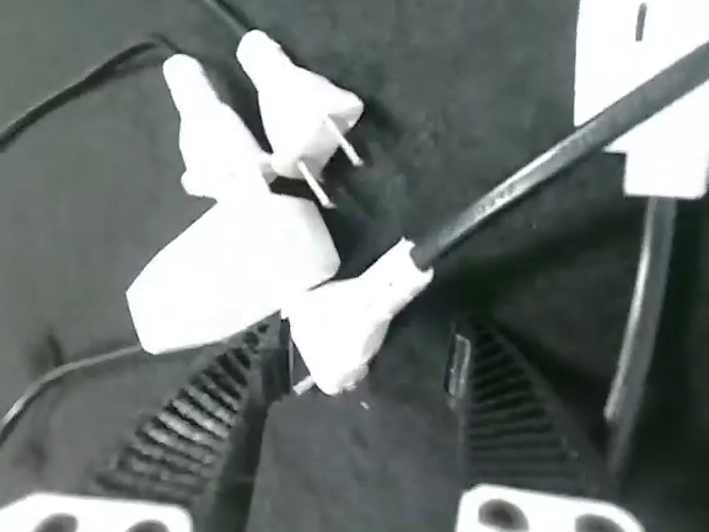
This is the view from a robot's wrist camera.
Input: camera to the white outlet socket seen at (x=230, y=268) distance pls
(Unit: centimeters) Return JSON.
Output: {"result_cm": 13.0}
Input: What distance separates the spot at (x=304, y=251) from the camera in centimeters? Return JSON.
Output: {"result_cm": 12.9}
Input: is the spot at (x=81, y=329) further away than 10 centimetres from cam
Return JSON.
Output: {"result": true}
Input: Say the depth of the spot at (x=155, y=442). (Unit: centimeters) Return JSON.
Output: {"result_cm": 9.0}
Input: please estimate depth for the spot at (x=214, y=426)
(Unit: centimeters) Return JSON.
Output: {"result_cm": 9.4}
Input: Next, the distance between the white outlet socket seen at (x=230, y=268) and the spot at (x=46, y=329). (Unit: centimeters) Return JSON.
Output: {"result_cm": 12.7}
